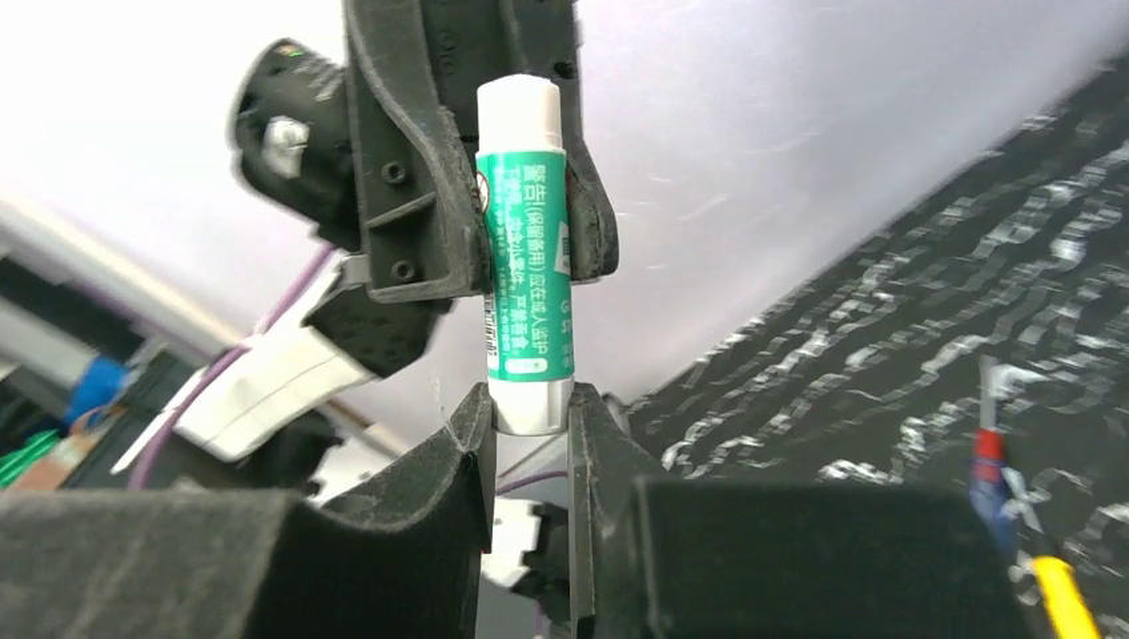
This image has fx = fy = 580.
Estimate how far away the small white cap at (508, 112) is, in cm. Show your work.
Physical size ~ 1.7 cm
Edges: (479, 114), (560, 111)
Size in pixels = sqrt((560 - 479)**2 + (114 - 111)**2) = 81 px
Distance from the camera = focal length * physical size / size in pixels = 580 * 1.7 / 81 = 12.2 cm
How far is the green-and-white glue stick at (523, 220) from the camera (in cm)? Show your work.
Physical size ~ 7.4 cm
Edges: (517, 75), (534, 434)
Size in pixels = sqrt((534 - 517)**2 + (434 - 75)**2) = 359 px
Distance from the camera = focal length * physical size / size in pixels = 580 * 7.4 / 359 = 12.0 cm
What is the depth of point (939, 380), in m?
0.503
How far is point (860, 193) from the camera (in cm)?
69.5
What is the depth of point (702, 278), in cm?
74.5
